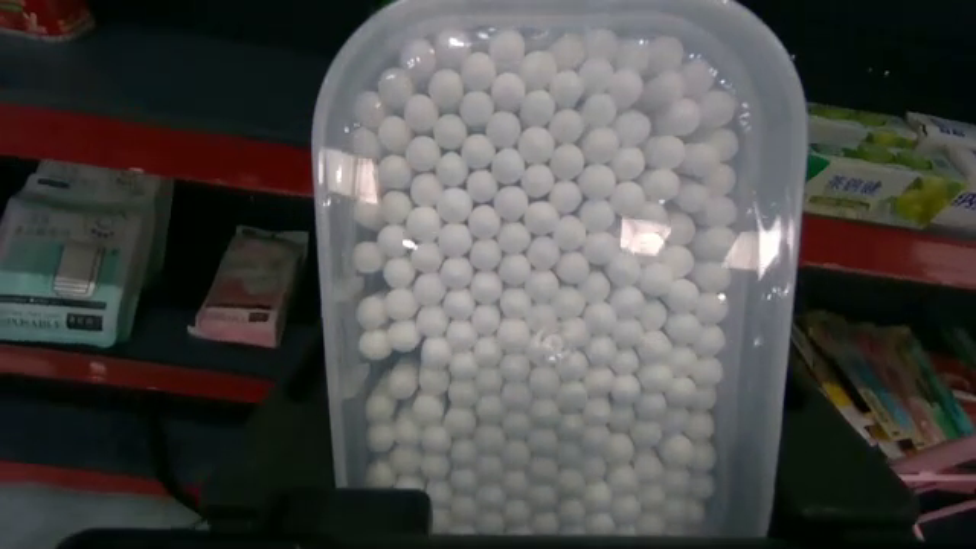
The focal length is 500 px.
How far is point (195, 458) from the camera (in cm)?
94.7
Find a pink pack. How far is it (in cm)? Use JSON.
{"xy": [241, 314], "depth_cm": 71.3}
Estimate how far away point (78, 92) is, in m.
0.376
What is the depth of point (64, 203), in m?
0.723
